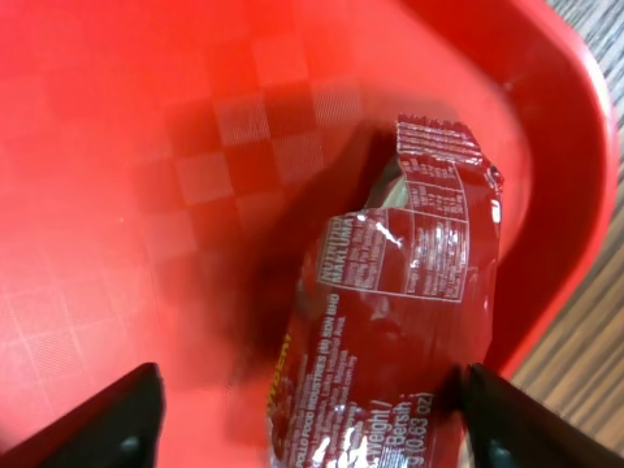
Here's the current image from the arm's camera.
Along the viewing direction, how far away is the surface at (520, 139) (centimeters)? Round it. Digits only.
12
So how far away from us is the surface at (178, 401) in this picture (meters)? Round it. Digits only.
0.12
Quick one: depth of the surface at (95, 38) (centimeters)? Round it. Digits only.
10
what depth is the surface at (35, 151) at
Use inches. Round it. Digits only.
4
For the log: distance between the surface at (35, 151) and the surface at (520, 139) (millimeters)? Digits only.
126
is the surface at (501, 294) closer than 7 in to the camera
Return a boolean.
true
